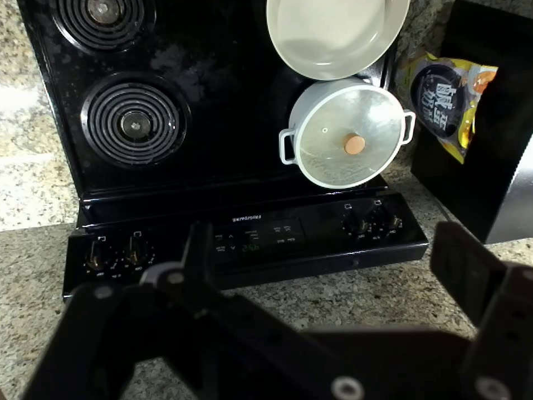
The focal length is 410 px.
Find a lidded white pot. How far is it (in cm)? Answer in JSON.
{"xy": [318, 160], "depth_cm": 87.6}
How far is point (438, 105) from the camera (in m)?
0.87
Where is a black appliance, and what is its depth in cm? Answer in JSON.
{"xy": [480, 182], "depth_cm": 90.6}
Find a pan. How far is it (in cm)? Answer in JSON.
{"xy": [336, 32], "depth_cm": 82.2}
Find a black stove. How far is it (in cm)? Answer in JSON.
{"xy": [224, 110], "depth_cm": 87.8}
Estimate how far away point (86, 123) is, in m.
0.83
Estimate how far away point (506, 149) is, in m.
0.82
